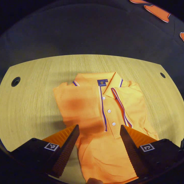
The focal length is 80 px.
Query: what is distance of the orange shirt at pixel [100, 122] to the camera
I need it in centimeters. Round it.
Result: 20
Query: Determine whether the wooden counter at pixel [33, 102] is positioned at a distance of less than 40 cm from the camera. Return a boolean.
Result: True
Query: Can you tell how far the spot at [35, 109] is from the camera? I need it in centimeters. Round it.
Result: 20
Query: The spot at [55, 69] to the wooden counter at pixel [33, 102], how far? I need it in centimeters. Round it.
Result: 16
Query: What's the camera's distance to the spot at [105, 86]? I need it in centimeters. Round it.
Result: 27
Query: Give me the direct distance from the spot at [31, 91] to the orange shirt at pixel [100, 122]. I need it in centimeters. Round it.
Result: 25
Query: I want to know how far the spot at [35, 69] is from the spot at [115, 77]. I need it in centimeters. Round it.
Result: 34
